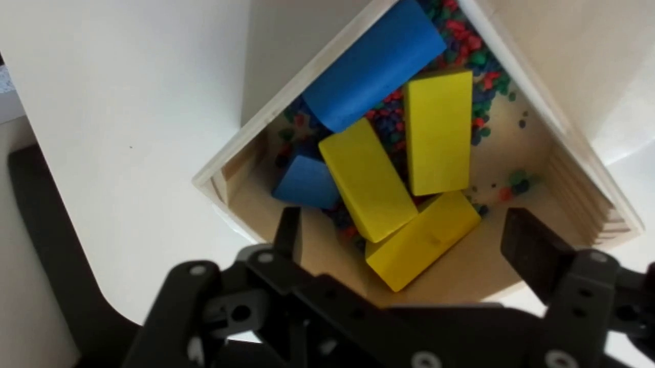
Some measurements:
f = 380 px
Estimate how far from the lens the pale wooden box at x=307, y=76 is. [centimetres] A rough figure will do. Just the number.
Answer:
14
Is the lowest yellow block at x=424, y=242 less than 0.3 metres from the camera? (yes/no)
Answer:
yes
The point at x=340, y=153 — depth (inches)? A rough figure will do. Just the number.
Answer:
8
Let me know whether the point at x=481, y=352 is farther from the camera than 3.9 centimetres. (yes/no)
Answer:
yes
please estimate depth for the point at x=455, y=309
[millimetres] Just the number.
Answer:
96
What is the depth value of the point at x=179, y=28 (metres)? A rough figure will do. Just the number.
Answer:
0.20
